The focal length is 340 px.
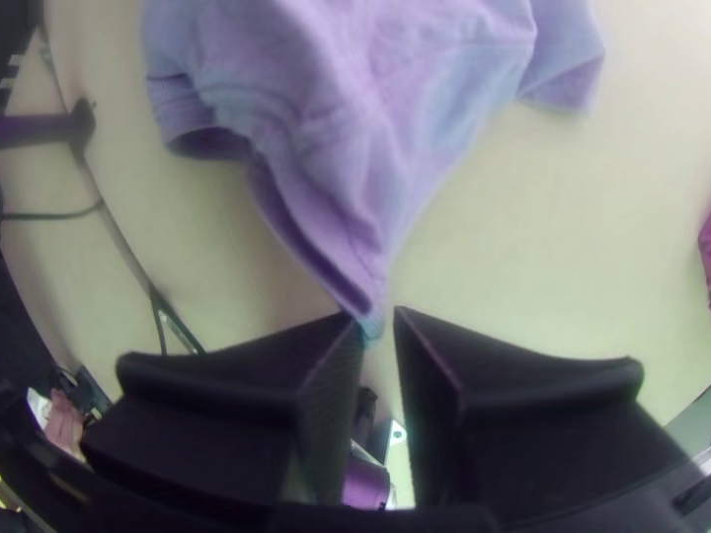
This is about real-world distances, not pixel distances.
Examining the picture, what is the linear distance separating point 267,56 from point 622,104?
21.7cm

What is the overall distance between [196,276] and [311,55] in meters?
0.188

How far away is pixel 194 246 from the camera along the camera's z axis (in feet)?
0.791

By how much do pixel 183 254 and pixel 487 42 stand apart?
0.841ft

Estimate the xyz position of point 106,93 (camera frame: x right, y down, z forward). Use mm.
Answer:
(-234, -146, 217)

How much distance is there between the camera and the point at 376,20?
0.470ft

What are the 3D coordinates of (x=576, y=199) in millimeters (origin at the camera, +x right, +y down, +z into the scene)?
(137, -38, 176)

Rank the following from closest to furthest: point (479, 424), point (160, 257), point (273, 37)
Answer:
1. point (479, 424)
2. point (273, 37)
3. point (160, 257)

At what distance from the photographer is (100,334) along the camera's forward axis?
1.037 feet

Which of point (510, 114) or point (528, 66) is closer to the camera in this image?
point (528, 66)

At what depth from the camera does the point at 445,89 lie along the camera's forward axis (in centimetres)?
15.2

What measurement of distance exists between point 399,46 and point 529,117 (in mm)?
88

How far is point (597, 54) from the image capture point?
0.135m

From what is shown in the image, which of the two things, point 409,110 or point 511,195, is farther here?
point 511,195

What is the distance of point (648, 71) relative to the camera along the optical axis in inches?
5.25

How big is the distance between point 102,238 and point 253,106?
0.794ft

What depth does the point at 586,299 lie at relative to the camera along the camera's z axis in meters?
0.195

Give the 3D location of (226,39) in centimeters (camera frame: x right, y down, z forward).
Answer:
(-7.1, -11.6, 14.0)

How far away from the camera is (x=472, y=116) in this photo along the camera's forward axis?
159 millimetres

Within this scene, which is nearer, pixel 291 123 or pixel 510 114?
pixel 291 123

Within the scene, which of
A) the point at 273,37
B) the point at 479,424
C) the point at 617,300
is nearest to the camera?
the point at 479,424

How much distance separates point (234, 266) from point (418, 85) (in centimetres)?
17.4

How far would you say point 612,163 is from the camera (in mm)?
163
